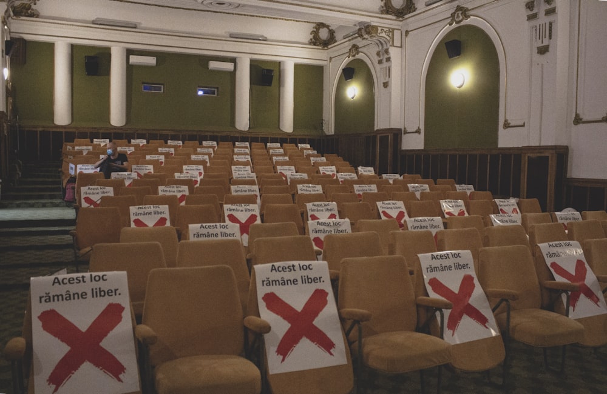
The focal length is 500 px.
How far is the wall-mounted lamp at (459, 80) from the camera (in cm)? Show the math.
Opposite edges: (458, 70), (458, 88)
Physical size ≈ 35.0 cm
Apparent size = 88 − 70 = 18 px
Depth = focal length × physical size ÷ apparent size = 500 × 35.0 ÷ 18 = 972.2 cm
